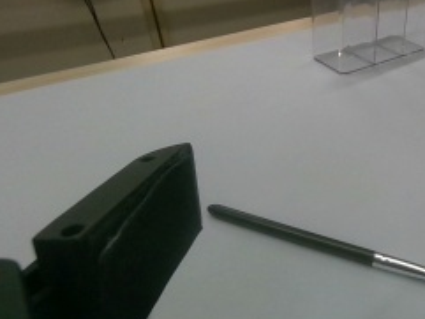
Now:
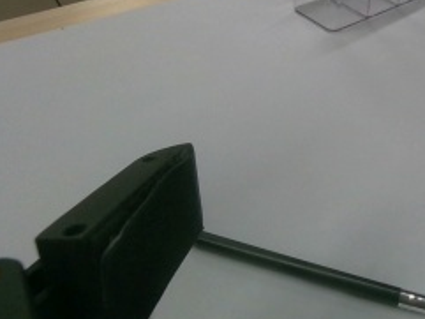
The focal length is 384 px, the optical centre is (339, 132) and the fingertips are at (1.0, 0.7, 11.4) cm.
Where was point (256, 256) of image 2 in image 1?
[261, 224]
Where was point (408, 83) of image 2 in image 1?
[404, 111]
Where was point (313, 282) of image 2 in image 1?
[304, 245]
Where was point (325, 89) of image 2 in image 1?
[332, 114]
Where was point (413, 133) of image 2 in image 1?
[405, 146]
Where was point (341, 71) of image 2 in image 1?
[348, 102]
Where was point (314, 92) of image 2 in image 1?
[323, 116]
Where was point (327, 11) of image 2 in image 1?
[340, 59]
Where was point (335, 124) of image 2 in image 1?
[338, 138]
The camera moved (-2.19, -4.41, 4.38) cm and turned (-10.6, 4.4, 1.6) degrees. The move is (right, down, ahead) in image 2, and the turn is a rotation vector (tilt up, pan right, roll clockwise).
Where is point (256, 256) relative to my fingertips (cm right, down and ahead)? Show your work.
Match in image 1: (261, 224)
Lens distortion: small
With the camera's turn undone = (261, 224) rotated by (10.6, -4.4, -1.6) degrees = (234, 155)
Parallax in y = 155 - 256 = -101 px
Pixels from centre = 155 - 132 = 23 px
Depth = (focal length × move down - pixels from centre × move ahead) / parallax = (384 × (-4.41) - 23 × 4.38) / (-101) = (-1693.44 - 100.74) / (-101) = -1794.18 / (-101) = 17.8 cm
Right of the camera = (x - centre x) × depth / focal length = (256 - 339) × 17.8 / 384 = -3.8 cm
Down from the camera = (y - centre y) × depth / focal length = (256 - 132) × 17.8 / 384 = 5.7 cm
Offset = (right, down, depth) - fingertips = (-3.8, 5.7, 17.8) - (1.0, 0.7, 11.4) = (-4.8, 5.0, 6.4) cm
Is that point where the fingertips would close? no
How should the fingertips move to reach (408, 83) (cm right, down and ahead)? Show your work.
Match in image 1: (404, 111)
Lens distortion: small
With the camera's turn undone = (404, 111) rotated by (10.6, -4.4, -1.6) degrees = (374, 37)
Parallax in y = 37 - 83 = -46 px
Pixels from centre = 37 - 132 = -95 px
Depth = (focal length × move down - pixels from centre × move ahead) / parallax = (384 × (-4.41) - (-95) × 4.38) / (-46) = (-1693.44 - (-416.1)) / (-46) = -1277.34 / (-46) = 27.8 cm
Right of the camera = (x - centre x) × depth / focal length = (408 - 339) × 27.8 / 384 = 5.0 cm
Down from the camera = (y - centre y) × depth / focal length = (83 - 132) × 27.8 / 384 = -3.5 cm
Offset = (right, down, depth) - fingertips = (5.0, -3.5, 27.8) - (1.0, 0.7, 11.4) = (4.0, -4.2, 16.4) cm
Is that point where the fingertips would close? no
